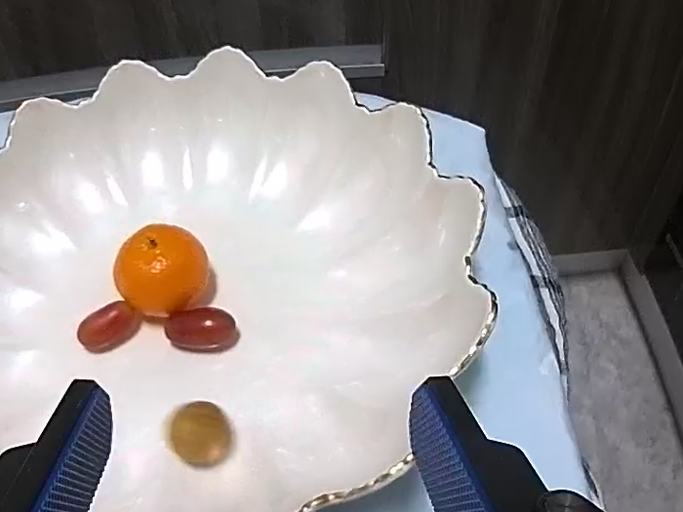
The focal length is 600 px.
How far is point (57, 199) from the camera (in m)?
0.338
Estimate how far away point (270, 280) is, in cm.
30.9
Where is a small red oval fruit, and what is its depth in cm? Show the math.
Pixel: (106, 327)
Edge pixels: (81, 343), (136, 310)
Apparent size = sqrt((136 - 81)^2 + (343 - 310)^2) = 64 px
Physical size: about 3.2 cm
Depth = focal length * physical size / apparent size = 600 * 3.2 / 64 = 30.0 cm
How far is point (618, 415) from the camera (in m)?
0.702
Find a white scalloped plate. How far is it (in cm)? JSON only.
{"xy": [340, 243], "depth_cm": 31.0}
